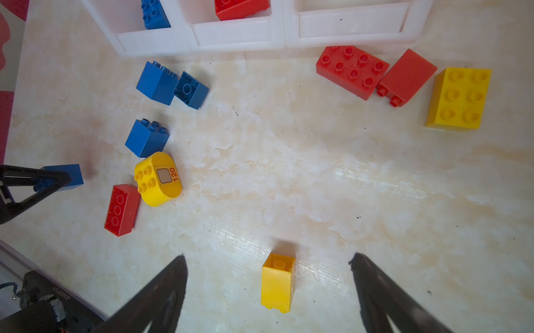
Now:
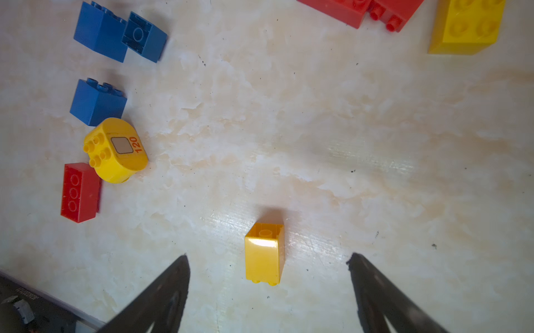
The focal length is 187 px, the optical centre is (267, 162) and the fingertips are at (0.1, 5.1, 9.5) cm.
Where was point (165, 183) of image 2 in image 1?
[194, 209]
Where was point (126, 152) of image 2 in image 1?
[167, 181]
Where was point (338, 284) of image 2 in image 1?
[341, 318]
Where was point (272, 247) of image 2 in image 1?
[285, 277]
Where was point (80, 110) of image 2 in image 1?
[133, 144]
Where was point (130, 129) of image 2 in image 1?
[170, 161]
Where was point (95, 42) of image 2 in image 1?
[153, 92]
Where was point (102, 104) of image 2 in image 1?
[151, 141]
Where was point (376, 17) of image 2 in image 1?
[382, 94]
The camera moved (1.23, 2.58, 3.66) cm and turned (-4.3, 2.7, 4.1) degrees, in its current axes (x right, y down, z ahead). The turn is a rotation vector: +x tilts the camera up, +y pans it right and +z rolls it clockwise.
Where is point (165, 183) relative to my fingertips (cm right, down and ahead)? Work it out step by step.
In image 1: (194, 209)
Lens distortion: small
Without the rotation = (194, 209) rotated by (4.3, -2.7, -4.1) degrees = (188, 200)
Disparity in x = 188 - 165 = 23 px
Pixels from centre = 188 - 267 = -79 px
Depth = (focal length * move right - pixels from centre * move ahead) / disparity = (187 * 1.23 - (-79) * 3.66) / 23 = (230.01 - (-289.14)) / 23 = 519.15 / 23 = 22.6 cm
Right of the camera ~ -12.4 cm
Down from the camera ~ 2.4 cm
From the fingertips = (right, down, depth) - fingertips = (-12.4, 2.4, 22.6) - (0.1, 5.1, 9.5) = (-12.5, -2.7, 13.1) cm
Would closing now pinch that exact spot? no
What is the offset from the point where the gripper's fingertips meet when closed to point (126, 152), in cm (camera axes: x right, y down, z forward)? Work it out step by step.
In image 1: (167, 181)
Lens distortion: small
Without the rotation = (167, 181) rotated by (4.3, -2.7, -4.1) degrees = (157, 175)
Disparity in x = 157 - 126 = 31 px
Pixels from centre = 157 - 267 = -110 px
Depth = (focal length * move right - pixels from centre * move ahead) / disparity = (187 * 1.23 - (-110) * 3.66) / 31 = (230.01 - (-402.6)) / 31 = 632.61 / 31 = 20.4 cm
Right of the camera = (x - centre x) * depth / focal length = (126 - 267) * 20.4 / 187 = -15.4 cm
Down from the camera = (y - centre y) * depth / focal length = (152 - 162) * 20.4 / 187 = -1.1 cm
From the fingertips = (right, down, depth) - fingertips = (-15.4, -1.1, 20.4) - (0.1, 5.1, 9.5) = (-15.5, -6.2, 10.9) cm
Would closing now pinch that exact spot? no
